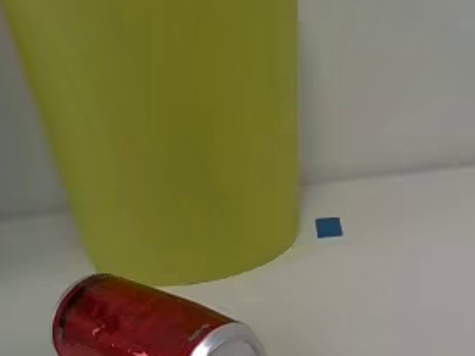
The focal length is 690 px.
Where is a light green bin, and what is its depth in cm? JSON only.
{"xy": [158, 88], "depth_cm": 39.3}
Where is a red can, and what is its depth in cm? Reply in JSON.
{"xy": [163, 355], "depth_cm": 29.4}
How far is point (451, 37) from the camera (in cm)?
58.0
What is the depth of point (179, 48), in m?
0.39
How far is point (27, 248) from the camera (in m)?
0.54
